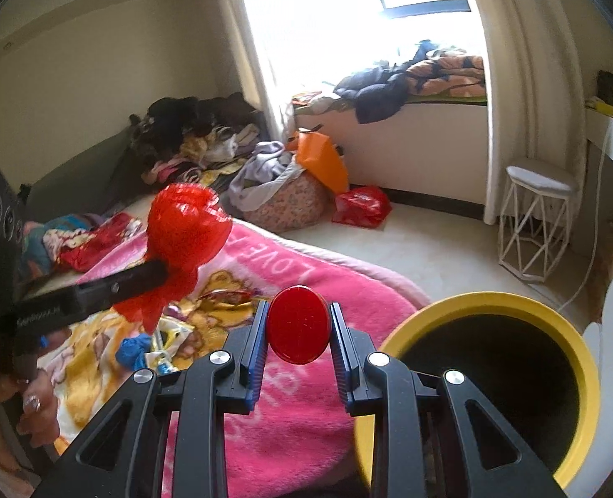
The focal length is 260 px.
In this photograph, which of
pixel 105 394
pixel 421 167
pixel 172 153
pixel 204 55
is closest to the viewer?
pixel 105 394

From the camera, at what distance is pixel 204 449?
4.2cm

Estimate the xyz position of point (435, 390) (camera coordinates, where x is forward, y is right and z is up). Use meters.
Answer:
(0.068, 0.044, -0.047)

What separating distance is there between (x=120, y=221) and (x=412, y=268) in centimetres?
147.9

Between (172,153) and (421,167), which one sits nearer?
(421,167)

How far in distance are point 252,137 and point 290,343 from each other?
1.91m

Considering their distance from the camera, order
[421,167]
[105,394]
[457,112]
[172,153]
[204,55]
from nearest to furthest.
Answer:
[105,394], [457,112], [421,167], [172,153], [204,55]

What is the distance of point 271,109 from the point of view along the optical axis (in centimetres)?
163.8

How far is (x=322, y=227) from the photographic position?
1561mm

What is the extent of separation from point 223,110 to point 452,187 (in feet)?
5.45

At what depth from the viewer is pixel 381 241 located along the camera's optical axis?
4.276ft

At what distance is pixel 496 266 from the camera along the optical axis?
0.91 m

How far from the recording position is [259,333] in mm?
96

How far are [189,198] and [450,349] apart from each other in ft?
1.03

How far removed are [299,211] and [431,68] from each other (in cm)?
114.3

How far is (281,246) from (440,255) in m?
0.91

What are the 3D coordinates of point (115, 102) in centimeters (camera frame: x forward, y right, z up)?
(156.5, -175.4, 135.5)

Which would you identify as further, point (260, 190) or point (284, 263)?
point (260, 190)

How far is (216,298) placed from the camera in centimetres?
39.4

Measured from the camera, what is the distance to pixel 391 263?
3.754 feet

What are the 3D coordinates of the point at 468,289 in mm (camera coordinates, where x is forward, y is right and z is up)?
(878, 658, -166)

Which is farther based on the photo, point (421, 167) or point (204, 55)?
point (204, 55)

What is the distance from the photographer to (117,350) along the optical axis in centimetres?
27.9
